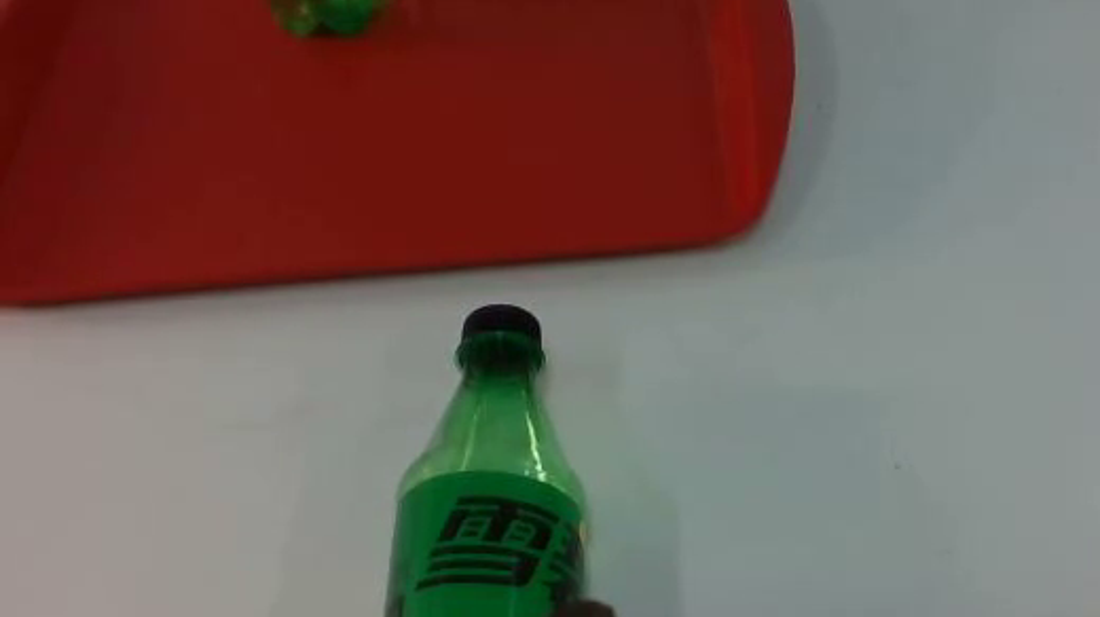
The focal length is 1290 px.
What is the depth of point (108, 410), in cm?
49.2
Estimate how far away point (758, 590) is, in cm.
42.9
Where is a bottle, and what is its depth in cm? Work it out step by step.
Position in the image: (487, 558)
Edges: (392, 550), (583, 573)
Span in pixels = sqrt((583 - 392)^2 + (573 - 550)^2) = 192 px
Actual span ≈ 5.8 cm
Distance = focal length * actual span / span in pixels = 1290 * 5.8 / 192 = 39.0 cm
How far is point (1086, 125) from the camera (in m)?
0.565
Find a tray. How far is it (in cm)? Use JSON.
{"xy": [572, 87], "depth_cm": 59.5}
